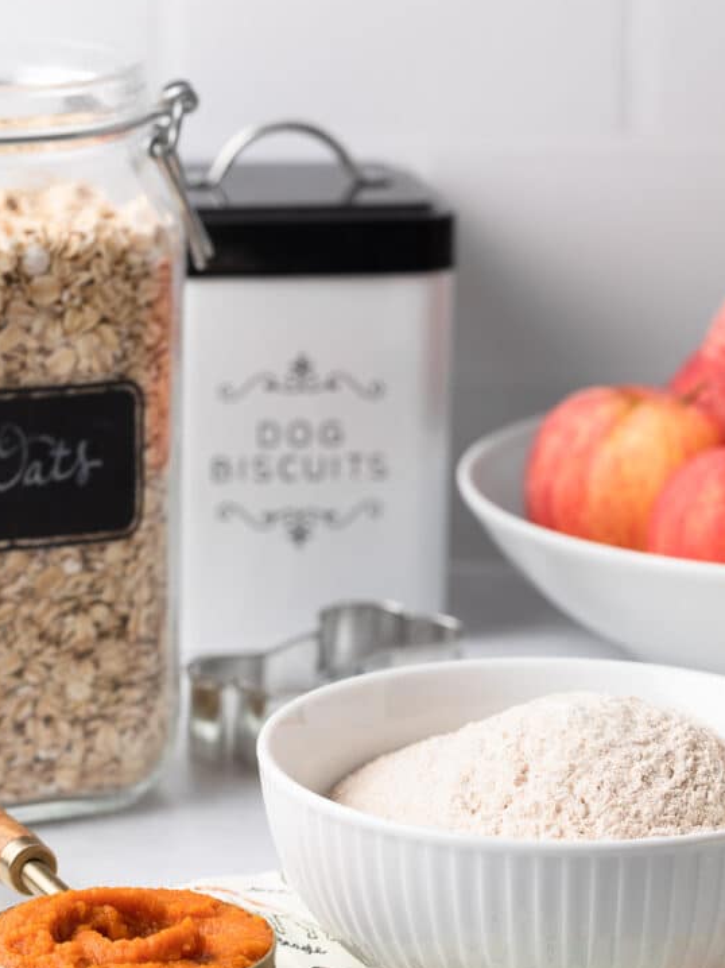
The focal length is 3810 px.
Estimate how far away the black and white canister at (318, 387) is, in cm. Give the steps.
Edge pixels: (285, 119), (282, 641)
True size across the view: about 20.8 cm
Size in the image = sqrt((285 - 282)^2 + (641 - 119)^2) = 522 px
Depth = focal length * true size / size in the image = 3810 * 20.8 / 522 = 151.8 cm
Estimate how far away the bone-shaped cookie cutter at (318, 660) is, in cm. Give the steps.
Edge pixels: (188, 729), (460, 622)
True size across the view: about 11.1 cm
Size in the image = sqrt((460 - 188)^2 + (729 - 622)^2) = 292 px
Depth = focal length * true size / size in the image = 3810 * 11.1 / 292 = 144.8 cm
